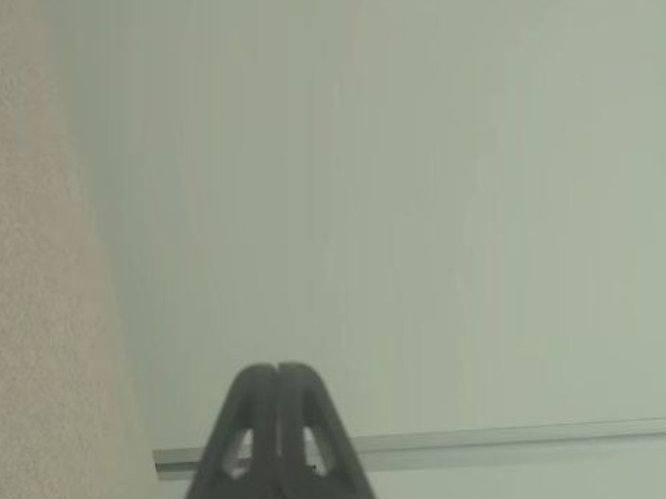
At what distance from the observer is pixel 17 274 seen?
12.48 inches

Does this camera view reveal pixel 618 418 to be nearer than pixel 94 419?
No

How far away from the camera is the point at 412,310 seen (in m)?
0.90

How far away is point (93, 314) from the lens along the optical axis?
421 mm

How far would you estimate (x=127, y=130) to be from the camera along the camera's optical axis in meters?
0.77

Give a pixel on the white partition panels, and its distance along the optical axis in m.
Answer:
[515, 147], 0.815 m

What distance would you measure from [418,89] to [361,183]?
0.12 m

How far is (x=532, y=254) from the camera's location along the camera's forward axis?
2.856ft

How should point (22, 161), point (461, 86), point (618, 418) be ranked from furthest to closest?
point (618, 418)
point (461, 86)
point (22, 161)

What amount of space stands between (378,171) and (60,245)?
0.49 meters

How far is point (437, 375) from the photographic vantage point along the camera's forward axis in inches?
37.06

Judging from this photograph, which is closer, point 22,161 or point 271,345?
point 22,161

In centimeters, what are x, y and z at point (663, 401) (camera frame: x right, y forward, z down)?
(45.7, 96.6, 21.0)

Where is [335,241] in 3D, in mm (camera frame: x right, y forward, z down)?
(4, 847, -8)

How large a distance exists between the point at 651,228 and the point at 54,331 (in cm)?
73.2

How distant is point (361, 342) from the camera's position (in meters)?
0.91

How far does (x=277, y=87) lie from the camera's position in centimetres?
76.7

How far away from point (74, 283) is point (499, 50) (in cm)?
54.7
